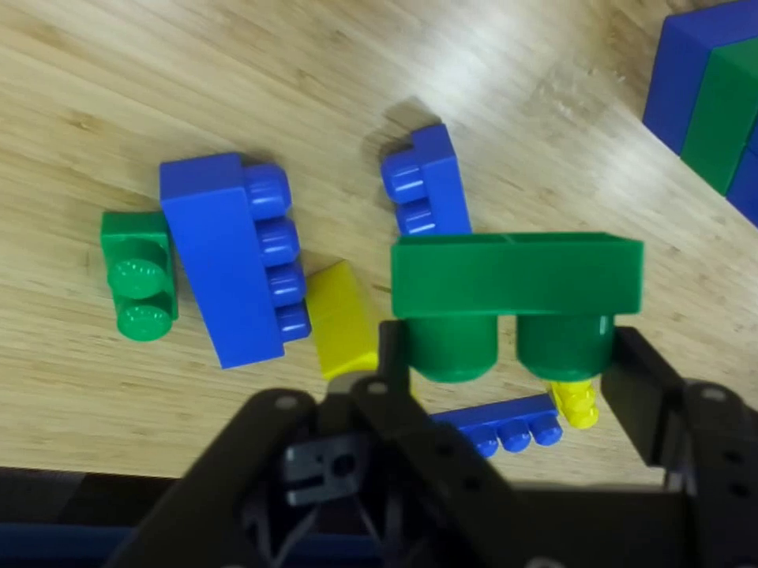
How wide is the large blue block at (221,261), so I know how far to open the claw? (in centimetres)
5.7 centimetres
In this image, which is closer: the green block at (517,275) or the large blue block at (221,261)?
the green block
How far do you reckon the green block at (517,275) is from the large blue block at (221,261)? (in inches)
7.6 inches
